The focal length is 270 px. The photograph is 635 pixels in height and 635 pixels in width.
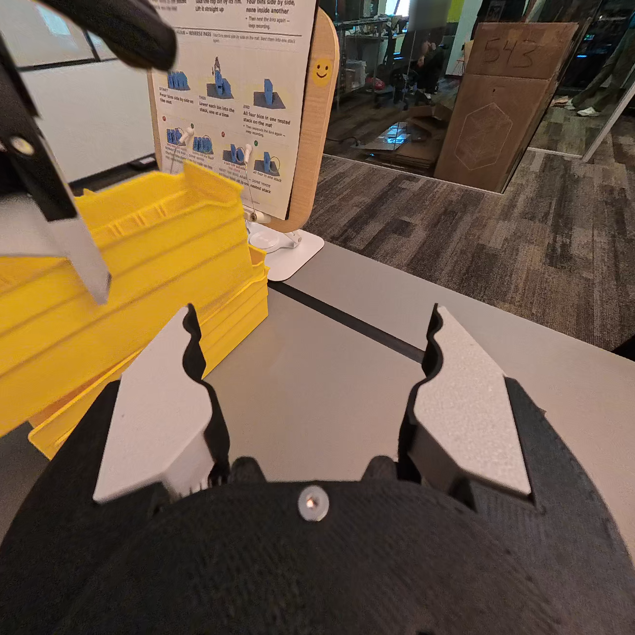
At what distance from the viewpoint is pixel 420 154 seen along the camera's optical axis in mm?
2458

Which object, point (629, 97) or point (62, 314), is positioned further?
point (629, 97)

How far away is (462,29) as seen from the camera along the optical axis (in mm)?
3858

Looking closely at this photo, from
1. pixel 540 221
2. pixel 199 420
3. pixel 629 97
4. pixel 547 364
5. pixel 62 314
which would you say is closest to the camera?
pixel 199 420

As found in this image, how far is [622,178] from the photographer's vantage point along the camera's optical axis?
2383 millimetres

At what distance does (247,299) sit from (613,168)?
3.871 metres

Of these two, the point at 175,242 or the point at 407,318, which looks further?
the point at 407,318

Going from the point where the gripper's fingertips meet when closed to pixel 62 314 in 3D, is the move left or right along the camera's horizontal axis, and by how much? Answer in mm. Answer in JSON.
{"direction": "left", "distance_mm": 176}

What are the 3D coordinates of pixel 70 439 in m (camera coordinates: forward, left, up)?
(0.066, 0.061, -0.030)

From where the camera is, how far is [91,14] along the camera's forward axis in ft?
0.446

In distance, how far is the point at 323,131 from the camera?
0.312 m

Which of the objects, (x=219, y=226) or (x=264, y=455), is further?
(x=264, y=455)

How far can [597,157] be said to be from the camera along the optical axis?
270.4cm

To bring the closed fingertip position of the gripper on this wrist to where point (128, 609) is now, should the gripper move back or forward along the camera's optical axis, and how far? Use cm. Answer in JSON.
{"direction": "back", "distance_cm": 11.4}

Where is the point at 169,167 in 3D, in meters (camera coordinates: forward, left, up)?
(0.461, 0.257, 0.259)

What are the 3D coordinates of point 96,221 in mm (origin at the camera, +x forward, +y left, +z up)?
(251, 208, 91)

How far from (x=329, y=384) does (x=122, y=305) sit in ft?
0.835

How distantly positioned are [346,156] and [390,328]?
292.5cm

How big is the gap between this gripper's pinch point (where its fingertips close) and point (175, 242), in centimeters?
14.1

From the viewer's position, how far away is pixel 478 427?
68mm

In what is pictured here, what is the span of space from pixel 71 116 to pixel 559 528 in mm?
3409

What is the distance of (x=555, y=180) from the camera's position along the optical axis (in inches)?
93.92

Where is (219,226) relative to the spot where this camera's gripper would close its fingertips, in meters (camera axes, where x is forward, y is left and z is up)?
(0.090, 0.088, 0.070)

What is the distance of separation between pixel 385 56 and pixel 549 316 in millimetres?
4743

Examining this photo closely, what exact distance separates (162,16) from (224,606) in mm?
588

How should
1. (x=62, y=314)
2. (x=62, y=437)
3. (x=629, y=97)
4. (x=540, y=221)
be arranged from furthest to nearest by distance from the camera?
1. (x=629, y=97)
2. (x=540, y=221)
3. (x=62, y=437)
4. (x=62, y=314)

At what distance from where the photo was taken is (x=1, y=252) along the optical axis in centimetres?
14.8
